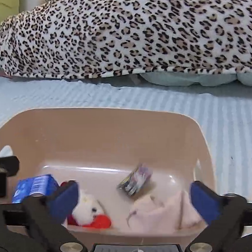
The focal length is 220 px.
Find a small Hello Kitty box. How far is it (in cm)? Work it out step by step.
Location: (136, 182)
Opposite edges: (124, 192), (148, 168)
Apparent size = sqrt((148 - 124)^2 + (192 - 168)^2) = 34 px
True size: about 5.4 cm
Depth = focal length * true size / apparent size = 220 * 5.4 / 34 = 34.9 cm
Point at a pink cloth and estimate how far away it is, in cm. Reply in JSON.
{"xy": [165, 213], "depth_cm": 20.7}
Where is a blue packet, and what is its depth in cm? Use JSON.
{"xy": [34, 186], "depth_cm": 29.3}
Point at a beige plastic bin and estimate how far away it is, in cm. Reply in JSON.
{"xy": [109, 130], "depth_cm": 34.3}
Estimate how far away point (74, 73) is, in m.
0.687
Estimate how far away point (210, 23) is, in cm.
49.7
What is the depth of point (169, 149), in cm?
34.4
